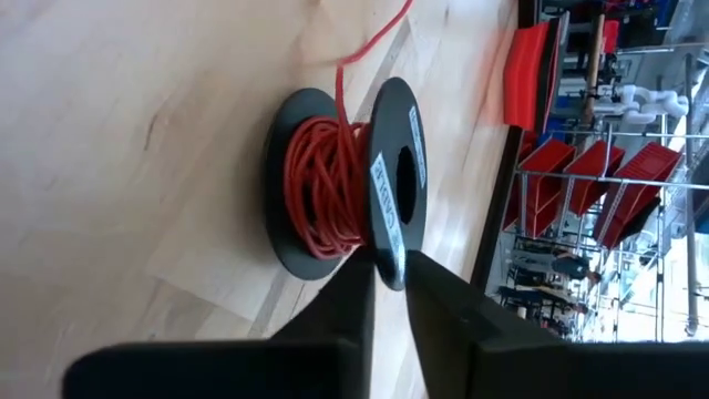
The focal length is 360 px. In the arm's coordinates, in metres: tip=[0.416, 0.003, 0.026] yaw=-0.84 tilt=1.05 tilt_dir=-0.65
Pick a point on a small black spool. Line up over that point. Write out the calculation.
Small black spool: at (394, 165)
Where the gripper would land: (329, 250)
Error right in the image ≈ 0.001 m
Error up in the image ≈ 0.029 m
Image right, in the arm's axes = (cos(yaw), sin(yaw)) = (cos(-0.84), sin(-0.84)) = (0.667, -0.745)
Image up, in the arm's axes = (-sin(yaw), cos(yaw)) = (0.745, 0.667)
Move = error right × image right + error up × image up = 0.001 × (0.667, -0.745) + 0.029 × (0.745, 0.667) = (0.022, 0.019) m
New position = tip + move = (0.416, 0.003) + (0.022, 0.019) = (0.438, 0.022) m
Distance to move = √(0.022² + 0.019²) = 0.029 m
Lined up before the move (within 0.02 m)? 0.029 ≥ 0.02, so no
